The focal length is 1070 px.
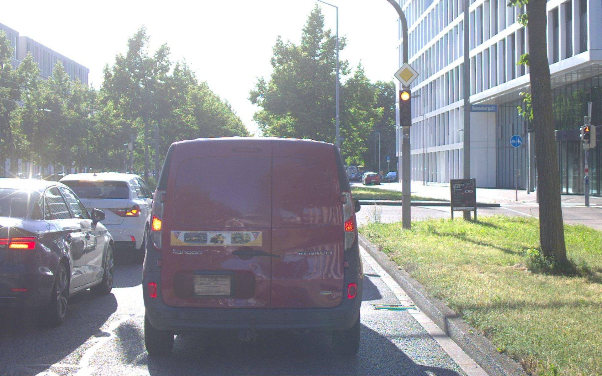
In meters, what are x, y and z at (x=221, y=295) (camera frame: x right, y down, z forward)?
(-0.59, 0.84, 8.20)

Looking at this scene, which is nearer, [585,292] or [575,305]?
[575,305]

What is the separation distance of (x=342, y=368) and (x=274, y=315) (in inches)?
28.4

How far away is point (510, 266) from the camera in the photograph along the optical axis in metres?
15.7

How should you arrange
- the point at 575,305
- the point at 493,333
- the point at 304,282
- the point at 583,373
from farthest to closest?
the point at 575,305 > the point at 493,333 > the point at 304,282 > the point at 583,373

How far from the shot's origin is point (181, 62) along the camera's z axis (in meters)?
69.7

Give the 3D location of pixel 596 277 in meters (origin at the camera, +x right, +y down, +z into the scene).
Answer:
(3.93, 1.22, 14.19)

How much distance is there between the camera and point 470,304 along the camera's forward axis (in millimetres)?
11082

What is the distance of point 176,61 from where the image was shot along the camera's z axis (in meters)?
69.7

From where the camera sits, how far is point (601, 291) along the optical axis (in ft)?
40.7

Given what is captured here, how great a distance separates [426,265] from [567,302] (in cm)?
451

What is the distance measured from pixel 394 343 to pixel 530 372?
84.9 inches

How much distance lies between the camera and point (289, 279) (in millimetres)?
8208

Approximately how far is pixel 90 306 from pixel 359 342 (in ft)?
14.4

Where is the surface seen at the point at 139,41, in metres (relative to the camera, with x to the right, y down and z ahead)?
(-10.35, -9.24, 69.84)

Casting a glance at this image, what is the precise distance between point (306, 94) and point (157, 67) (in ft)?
32.0

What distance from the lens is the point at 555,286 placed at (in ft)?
42.4

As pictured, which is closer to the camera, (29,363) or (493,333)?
(29,363)

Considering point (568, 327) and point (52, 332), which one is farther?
point (52, 332)

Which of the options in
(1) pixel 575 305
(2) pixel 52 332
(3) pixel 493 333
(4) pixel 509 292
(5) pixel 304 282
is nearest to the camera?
(5) pixel 304 282

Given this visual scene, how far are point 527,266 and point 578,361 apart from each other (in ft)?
23.7

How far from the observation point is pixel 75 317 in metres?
11.0

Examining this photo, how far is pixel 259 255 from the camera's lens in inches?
321
